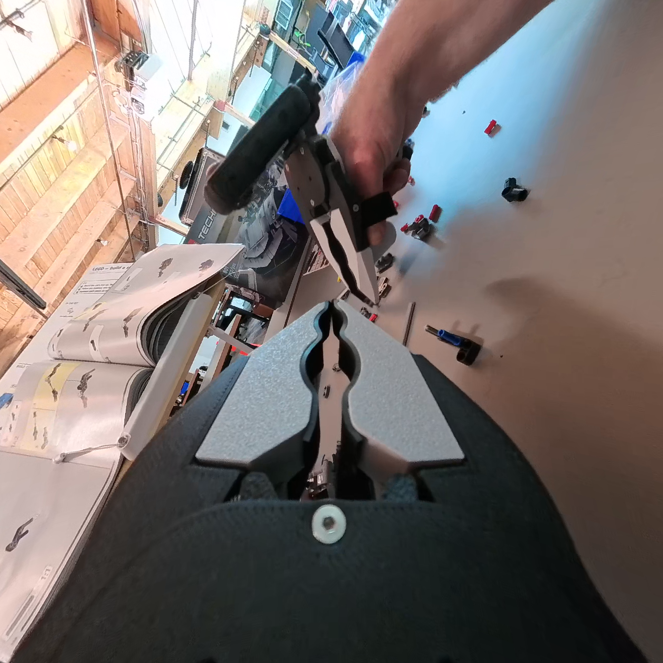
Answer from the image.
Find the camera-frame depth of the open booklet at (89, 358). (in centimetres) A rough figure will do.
~36 centimetres
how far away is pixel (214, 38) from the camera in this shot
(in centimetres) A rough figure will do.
~482 centimetres
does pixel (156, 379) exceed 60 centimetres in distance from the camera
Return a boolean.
false
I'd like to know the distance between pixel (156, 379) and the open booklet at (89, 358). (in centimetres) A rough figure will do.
~12 centimetres
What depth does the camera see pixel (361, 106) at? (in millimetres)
~223 millimetres
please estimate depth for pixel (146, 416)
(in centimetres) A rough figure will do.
~31 centimetres
